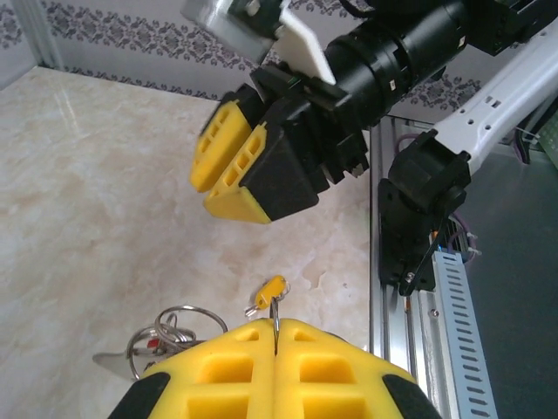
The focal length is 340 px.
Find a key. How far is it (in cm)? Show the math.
Position in the image: (275, 287)
Endpoints: (245, 310), (287, 281)
Apparent size = sqrt((287 - 245)^2 + (310 - 281)^2) = 51 px
Physical size ≈ 6.0 cm
Depth = focal length * physical size / apparent size = 340 * 6.0 / 51 = 40.0 cm
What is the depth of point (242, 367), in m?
0.073
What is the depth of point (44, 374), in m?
0.332
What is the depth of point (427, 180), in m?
0.384
